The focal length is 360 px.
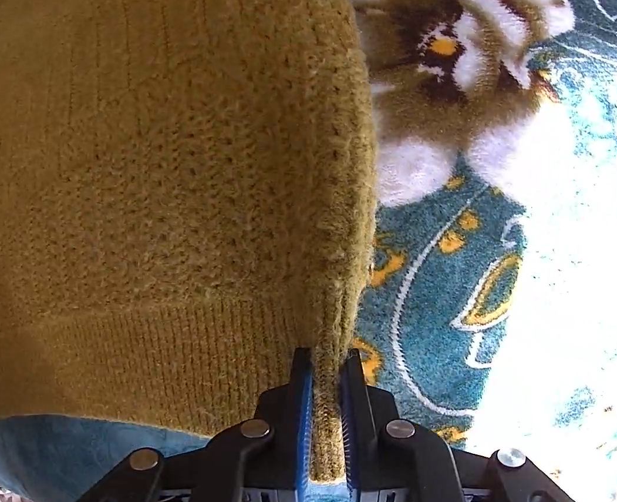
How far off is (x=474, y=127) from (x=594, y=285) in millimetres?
116

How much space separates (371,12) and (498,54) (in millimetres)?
76

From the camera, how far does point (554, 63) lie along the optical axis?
15.3cm

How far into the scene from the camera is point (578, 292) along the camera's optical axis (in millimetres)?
165

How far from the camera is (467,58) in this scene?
167 mm

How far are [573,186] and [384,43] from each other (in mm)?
132

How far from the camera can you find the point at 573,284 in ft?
0.54

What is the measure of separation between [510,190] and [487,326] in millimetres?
75

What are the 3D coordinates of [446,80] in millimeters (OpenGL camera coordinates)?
(73, 93, -171)

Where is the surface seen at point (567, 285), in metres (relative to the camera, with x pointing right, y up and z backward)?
(0.146, -0.018, -0.167)

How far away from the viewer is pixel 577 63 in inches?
5.85

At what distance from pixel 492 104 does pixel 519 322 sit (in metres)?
0.12

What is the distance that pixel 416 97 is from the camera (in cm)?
17.6

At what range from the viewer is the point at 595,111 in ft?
0.49

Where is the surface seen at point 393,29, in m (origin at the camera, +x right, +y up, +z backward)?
(0.046, 0.125, -0.173)

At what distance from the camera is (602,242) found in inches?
6.23

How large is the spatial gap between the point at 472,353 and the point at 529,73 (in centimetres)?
16.3

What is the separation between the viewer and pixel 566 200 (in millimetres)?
162
